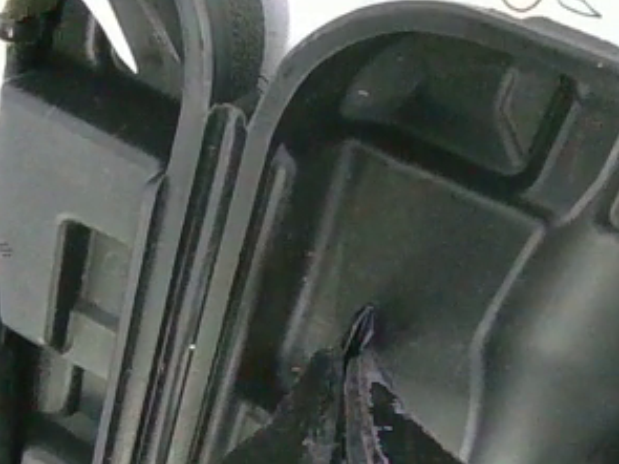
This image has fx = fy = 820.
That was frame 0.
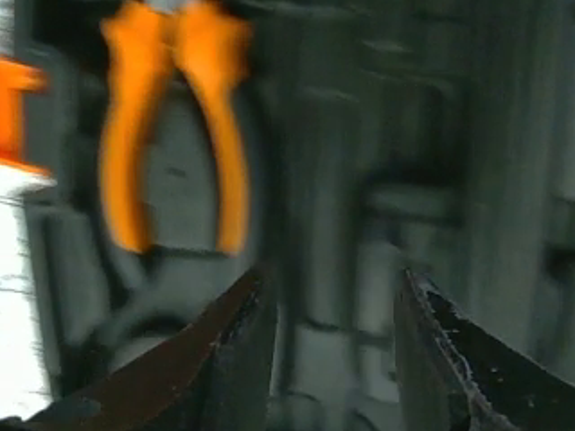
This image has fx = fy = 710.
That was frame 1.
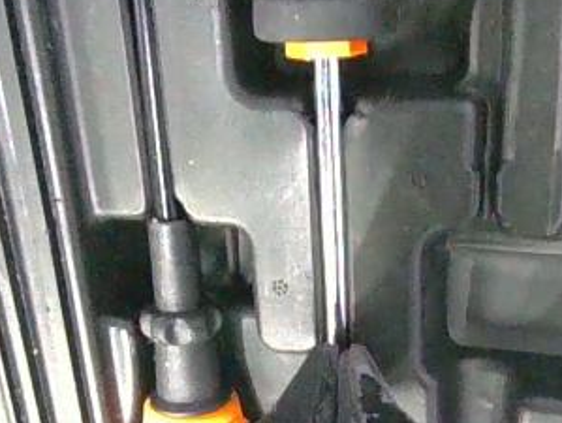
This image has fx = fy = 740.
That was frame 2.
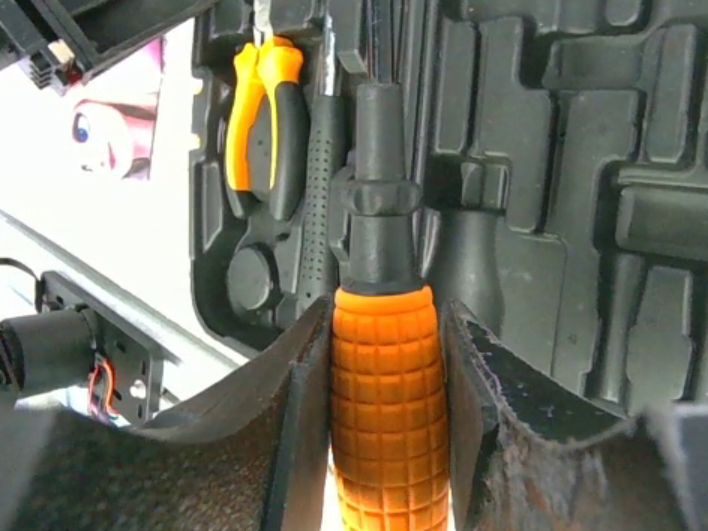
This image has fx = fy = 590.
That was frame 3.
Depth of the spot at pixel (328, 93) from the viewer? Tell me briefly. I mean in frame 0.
I'd estimate 13.5 centimetres.
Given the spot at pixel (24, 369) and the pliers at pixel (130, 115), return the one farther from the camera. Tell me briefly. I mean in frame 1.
The spot at pixel (24, 369) is farther.
